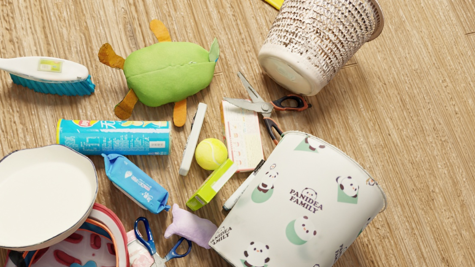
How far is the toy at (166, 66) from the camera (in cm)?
79.3
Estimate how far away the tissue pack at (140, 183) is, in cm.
72.6
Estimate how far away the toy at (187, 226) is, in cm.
74.6
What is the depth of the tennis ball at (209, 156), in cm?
78.1
